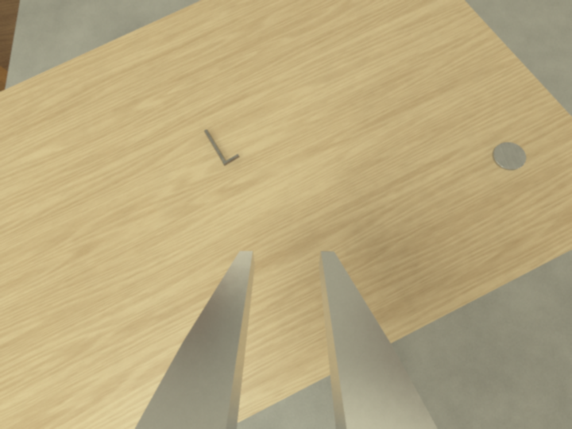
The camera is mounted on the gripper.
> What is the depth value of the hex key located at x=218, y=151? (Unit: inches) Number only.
8.3
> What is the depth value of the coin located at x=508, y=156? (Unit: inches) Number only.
7.5
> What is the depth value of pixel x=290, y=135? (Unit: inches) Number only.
8.4
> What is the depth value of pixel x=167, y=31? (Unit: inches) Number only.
9.8
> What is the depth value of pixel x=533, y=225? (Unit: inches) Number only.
7.1
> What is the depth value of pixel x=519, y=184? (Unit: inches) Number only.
7.4
